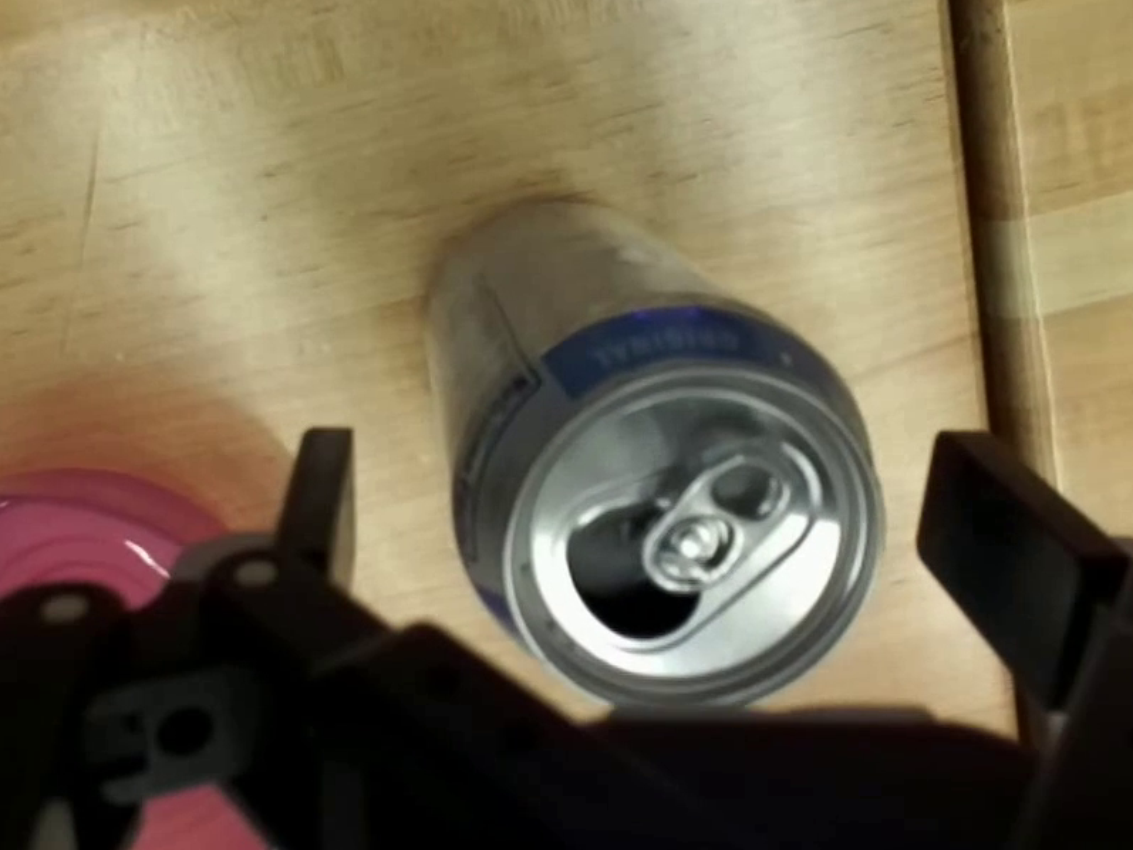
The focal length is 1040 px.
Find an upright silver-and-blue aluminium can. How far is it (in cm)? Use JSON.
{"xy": [664, 466], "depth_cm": 14.9}
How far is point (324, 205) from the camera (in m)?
0.25
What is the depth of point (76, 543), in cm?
26.2
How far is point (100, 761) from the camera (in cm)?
10.0
